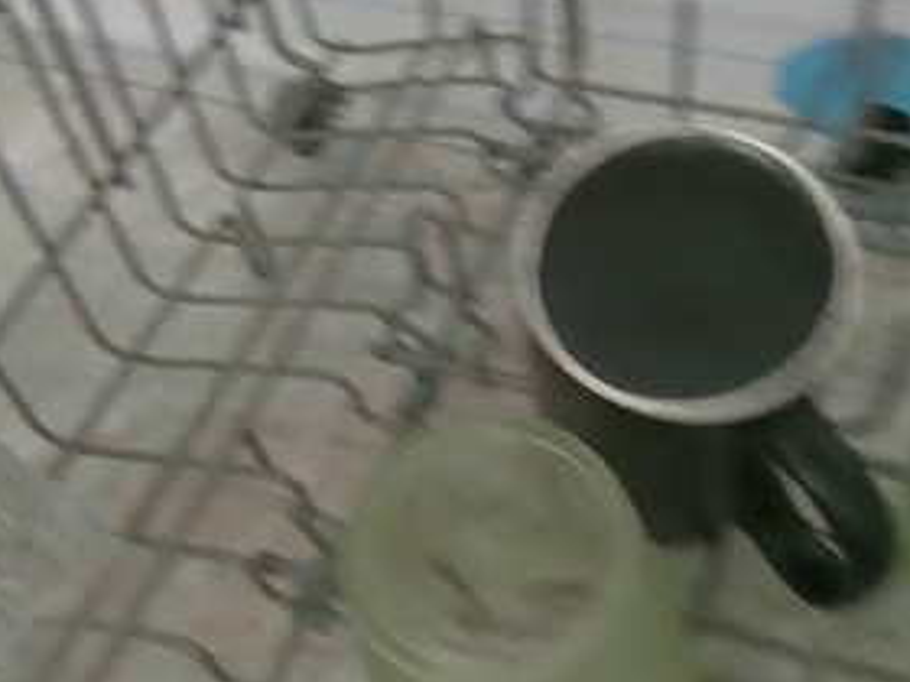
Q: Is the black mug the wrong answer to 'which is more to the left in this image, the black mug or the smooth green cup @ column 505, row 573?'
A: yes
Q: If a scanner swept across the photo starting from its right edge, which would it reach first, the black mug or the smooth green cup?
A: the black mug
